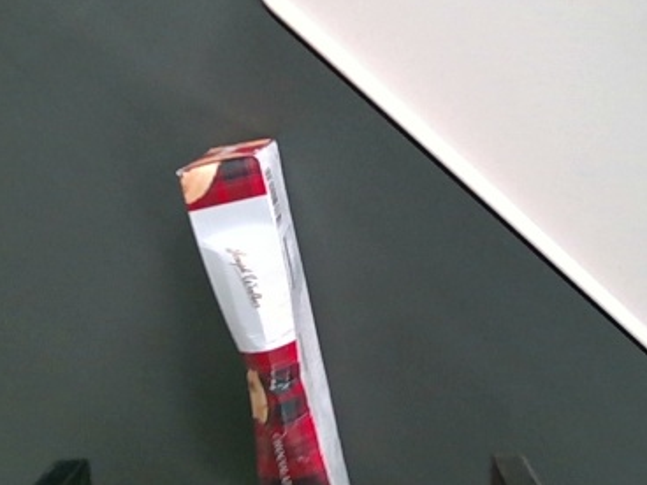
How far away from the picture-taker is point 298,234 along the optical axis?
0.421m

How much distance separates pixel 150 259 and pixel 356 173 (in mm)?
139

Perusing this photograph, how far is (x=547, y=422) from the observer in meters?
0.440

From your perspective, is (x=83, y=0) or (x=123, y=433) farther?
(x=123, y=433)

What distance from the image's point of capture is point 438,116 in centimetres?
40.2

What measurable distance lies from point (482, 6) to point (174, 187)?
0.690 ft

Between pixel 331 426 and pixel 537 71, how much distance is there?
244mm

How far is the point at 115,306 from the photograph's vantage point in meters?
0.437

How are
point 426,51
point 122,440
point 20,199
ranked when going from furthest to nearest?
point 122,440 > point 20,199 > point 426,51

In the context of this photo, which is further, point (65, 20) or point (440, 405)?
point (440, 405)

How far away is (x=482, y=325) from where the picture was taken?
428 mm

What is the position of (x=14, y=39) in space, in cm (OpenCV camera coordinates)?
(-18.2, -12.0, 40.3)

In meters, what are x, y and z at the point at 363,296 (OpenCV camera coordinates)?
(0.025, 0.034, 0.427)

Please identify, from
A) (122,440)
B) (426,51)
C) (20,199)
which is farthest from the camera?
(122,440)

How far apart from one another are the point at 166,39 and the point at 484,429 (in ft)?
1.030

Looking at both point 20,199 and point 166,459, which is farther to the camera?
point 166,459

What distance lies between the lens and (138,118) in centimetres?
41.0

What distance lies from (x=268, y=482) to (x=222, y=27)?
0.846ft

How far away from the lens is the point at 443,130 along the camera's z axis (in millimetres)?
404

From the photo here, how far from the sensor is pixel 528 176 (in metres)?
0.408

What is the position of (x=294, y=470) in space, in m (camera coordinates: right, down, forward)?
(-0.015, 0.121, 0.363)

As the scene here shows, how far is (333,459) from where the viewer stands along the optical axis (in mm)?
394

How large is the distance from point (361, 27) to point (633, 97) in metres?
0.165
